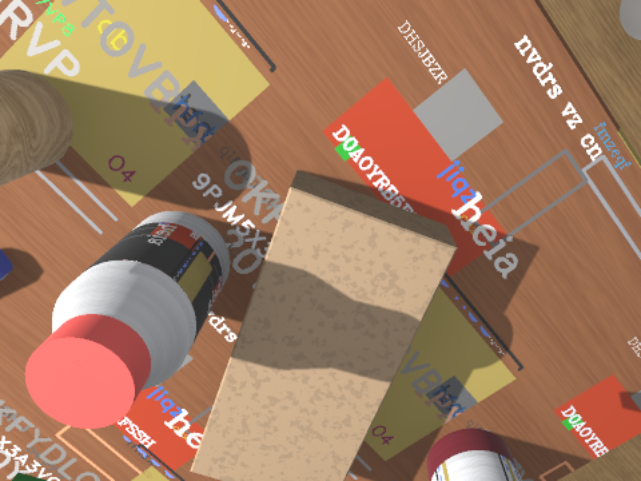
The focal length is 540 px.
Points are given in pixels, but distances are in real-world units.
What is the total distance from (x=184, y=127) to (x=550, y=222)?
155 millimetres

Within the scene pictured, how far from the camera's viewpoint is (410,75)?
20.3 centimetres

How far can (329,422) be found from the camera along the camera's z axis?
229 millimetres

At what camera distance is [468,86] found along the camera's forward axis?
20.3cm

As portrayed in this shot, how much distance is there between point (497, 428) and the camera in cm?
25.9

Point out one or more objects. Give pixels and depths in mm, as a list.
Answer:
- bottle (128, 319): 161 mm
- box (321, 341): 215 mm

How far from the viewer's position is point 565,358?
0.243m

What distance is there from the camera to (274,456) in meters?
0.237

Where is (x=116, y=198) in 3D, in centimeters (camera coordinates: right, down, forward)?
(-8.4, -1.8, 22.8)

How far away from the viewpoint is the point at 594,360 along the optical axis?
24.2 cm

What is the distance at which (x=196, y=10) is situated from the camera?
0.200 m

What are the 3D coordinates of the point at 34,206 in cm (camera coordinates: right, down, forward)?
(-11.9, -1.4, 23.2)
